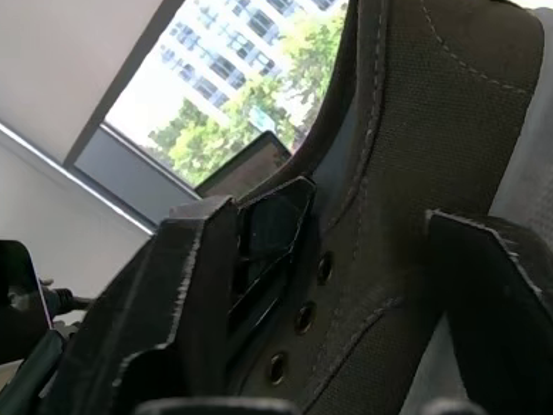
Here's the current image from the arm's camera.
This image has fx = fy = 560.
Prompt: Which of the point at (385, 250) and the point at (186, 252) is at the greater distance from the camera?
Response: the point at (385, 250)

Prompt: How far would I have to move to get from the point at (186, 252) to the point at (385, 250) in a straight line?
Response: 1.6 inches

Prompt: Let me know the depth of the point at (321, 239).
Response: 4.5 inches

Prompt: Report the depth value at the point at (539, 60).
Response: 4.3 inches

